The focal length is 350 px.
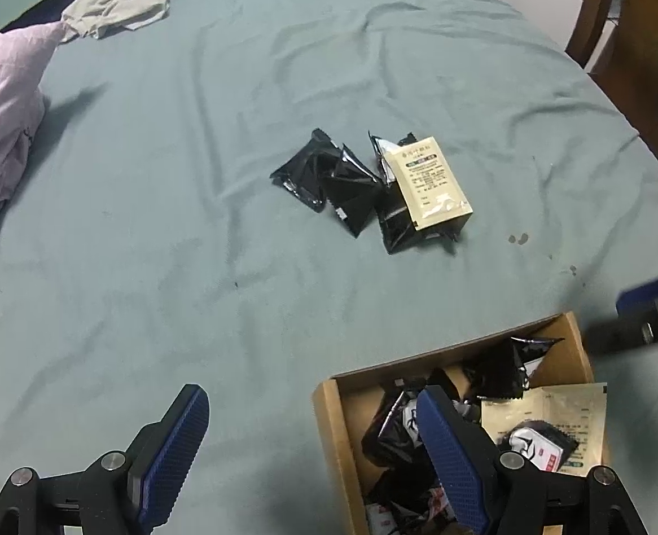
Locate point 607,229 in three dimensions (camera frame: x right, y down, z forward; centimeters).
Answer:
(32.2, -5.2, 30.6)

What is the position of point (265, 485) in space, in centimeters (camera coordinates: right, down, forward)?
(-4.2, 14.6, 19.8)

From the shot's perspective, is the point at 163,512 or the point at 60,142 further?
the point at 60,142

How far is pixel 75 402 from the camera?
20.7 cm

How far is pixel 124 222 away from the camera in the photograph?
0.910ft

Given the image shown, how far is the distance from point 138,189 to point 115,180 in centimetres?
3.6

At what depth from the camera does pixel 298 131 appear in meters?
0.328

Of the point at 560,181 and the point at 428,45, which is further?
the point at 428,45

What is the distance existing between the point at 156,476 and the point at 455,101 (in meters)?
0.440

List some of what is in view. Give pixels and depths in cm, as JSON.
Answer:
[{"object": "bed", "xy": [204, 193], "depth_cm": 29.2}, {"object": "beige sachet", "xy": [433, 183], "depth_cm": 25.9}]

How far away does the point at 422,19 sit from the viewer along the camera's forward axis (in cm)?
47.0

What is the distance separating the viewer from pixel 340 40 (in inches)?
16.38

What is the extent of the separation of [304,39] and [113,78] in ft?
0.932

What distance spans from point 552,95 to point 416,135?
29.3 centimetres

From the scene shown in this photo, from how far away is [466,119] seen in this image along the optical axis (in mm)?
355

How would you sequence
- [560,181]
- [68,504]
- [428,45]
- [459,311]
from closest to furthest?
[68,504]
[459,311]
[560,181]
[428,45]

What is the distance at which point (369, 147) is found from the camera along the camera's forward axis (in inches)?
12.74

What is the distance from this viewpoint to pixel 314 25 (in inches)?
17.24
